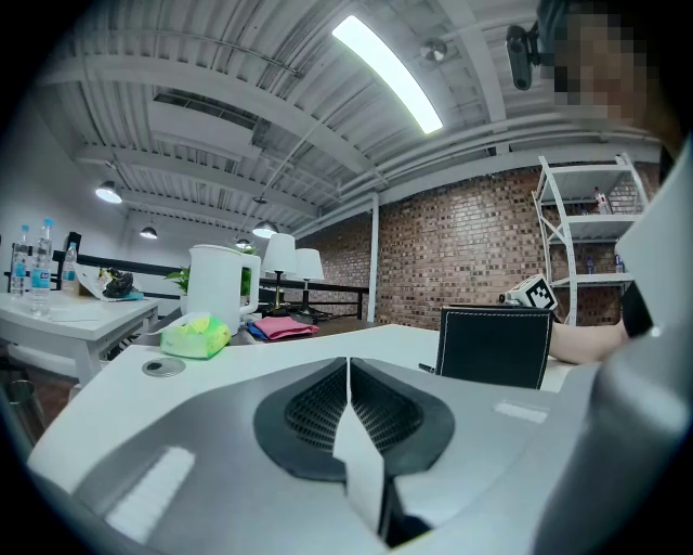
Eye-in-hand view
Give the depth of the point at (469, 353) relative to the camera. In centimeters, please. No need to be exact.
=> 10 cm.
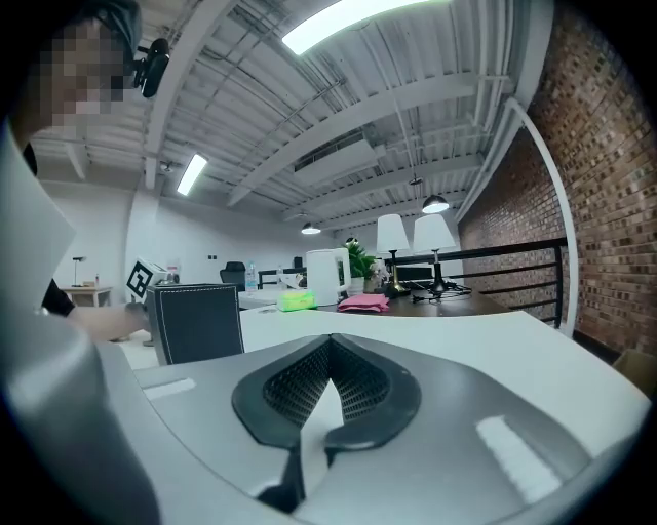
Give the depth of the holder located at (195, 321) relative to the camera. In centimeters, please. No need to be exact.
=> 12 cm.
